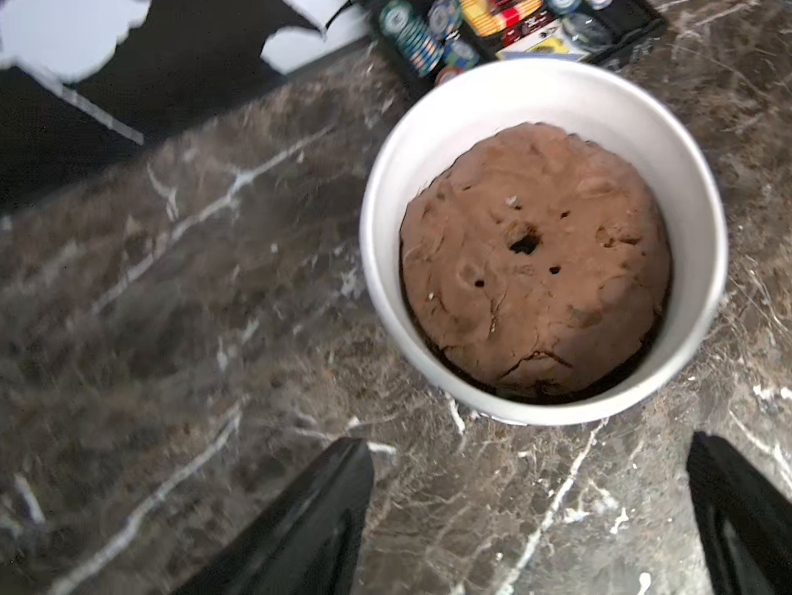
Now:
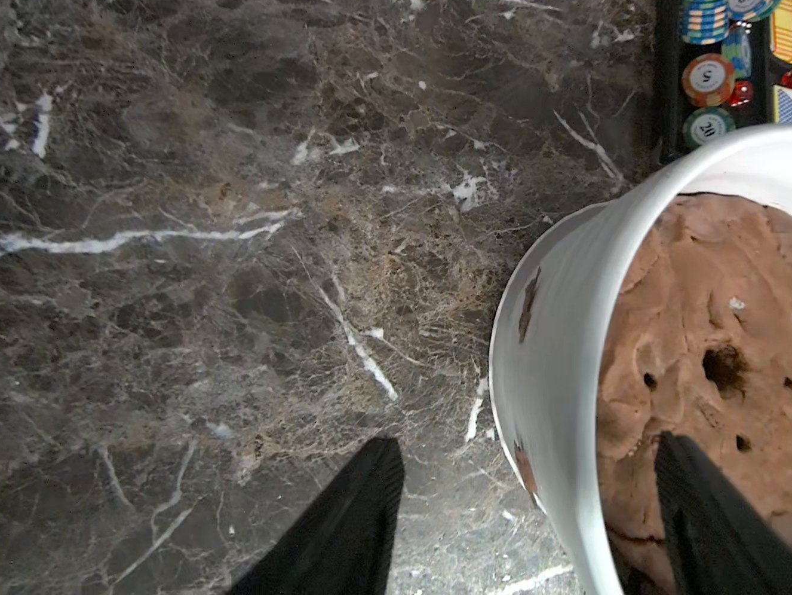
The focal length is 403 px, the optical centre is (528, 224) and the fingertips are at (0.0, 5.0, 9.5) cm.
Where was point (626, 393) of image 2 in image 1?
[463, 300]
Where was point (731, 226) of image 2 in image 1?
[484, 162]
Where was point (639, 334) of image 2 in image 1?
[455, 265]
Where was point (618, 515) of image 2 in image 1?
[499, 364]
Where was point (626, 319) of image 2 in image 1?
[440, 264]
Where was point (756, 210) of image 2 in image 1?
[492, 141]
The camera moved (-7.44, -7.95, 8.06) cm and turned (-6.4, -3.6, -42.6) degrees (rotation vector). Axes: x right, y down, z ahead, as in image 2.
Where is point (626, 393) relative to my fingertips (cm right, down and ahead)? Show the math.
Same point in image 1: (463, 300)
Lens distortion: small
Without the rotation = (463, 300) rotated by (6.4, 3.6, 42.6) degrees = (469, 204)
Shift in y = 204 - 393 = -189 px
Pixels from centre = 204 - 224 = -20 px
Depth = (focal length · move down - pixels from centre · move ahead) / shift = (403 · (-7.95) - (-20) · 8.06) / (-189) = (-3203.85 - (-161.2)) / (-189) = -3042.65 / (-189) = 16.1 cm
Right of the camera ≈ 3.9 cm
Down from the camera ≈ 6.3 cm
Offset = (right, down, depth) - fingertips = (3.9, 6.3, 16.1) - (0.0, 5.0, 9.5) = (3.9, 1.3, 6.6) cm
Is that point where the fingertips would close? no
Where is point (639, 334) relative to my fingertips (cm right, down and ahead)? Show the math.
Same point in image 1: (455, 265)
Lens distortion: small
Without the rotation = (455, 265) rotated by (6.4, 3.6, 42.6) degrees = (486, 173)
Shift in y = 173 - 334 = -161 px
Pixels from centre = 173 - 224 = -51 px
Depth = (focal length · move down - pixels from centre · move ahead) / shift = (403 · (-7.95) - (-51) · 8.06) / (-161) = (-3203.85 - (-411.06)) / (-161) = -2792.79 / (-161) = 17.3 cm
Right of the camera ≈ 4.8 cm
Down from the camera ≈ 4.4 cm
Offset = (right, down, depth) - fingertips = (4.8, 4.4, 17.3) - (0.0, 5.0, 9.5) = (4.8, -0.6, 7.8) cm
Is that point where the fingertips would close? no
